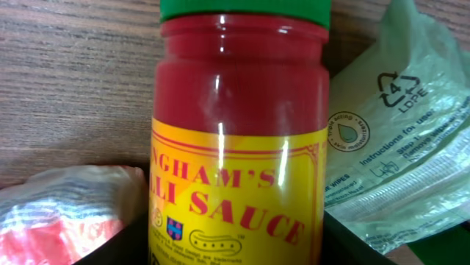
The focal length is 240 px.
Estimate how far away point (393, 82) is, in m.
0.071
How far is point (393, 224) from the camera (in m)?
0.093
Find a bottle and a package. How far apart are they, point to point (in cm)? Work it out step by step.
Bottle: at (240, 111), depth ≈ 5.3 cm
Package: at (397, 197), depth ≈ 8.6 cm
Difference in the image plane ≈ 6.5 cm
Depth difference = 8.6 - 5.3 = 3.3 cm
Total distance = √(difference in the image plane² + depth difference²) = √(6.5² + 3.3²) = 7.3 cm
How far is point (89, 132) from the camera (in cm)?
9.4
